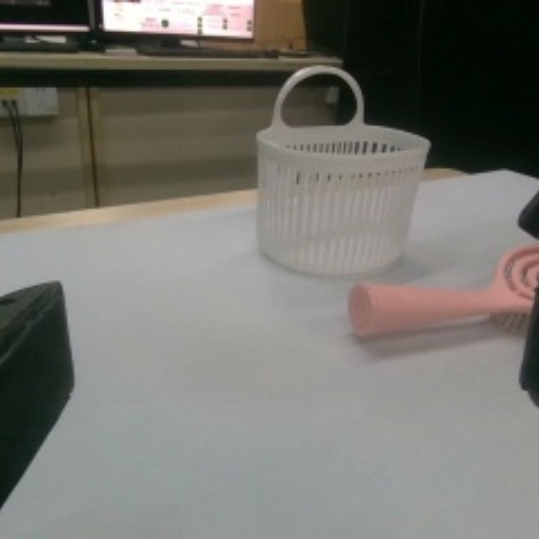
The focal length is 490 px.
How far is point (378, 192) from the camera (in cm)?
33.6
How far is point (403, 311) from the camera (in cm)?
27.6
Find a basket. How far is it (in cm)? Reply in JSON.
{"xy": [340, 171], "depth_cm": 32.2}
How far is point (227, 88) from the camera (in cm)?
154.9
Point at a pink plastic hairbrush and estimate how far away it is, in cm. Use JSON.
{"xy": [391, 308], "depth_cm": 27.3}
